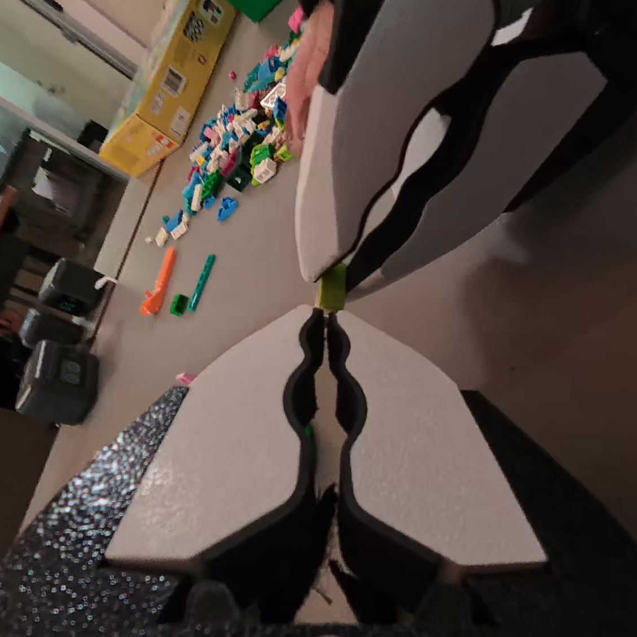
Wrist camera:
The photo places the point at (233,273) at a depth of 33.3 cm.
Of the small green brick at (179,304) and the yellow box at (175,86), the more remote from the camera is the yellow box.
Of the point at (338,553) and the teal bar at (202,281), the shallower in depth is the point at (338,553).
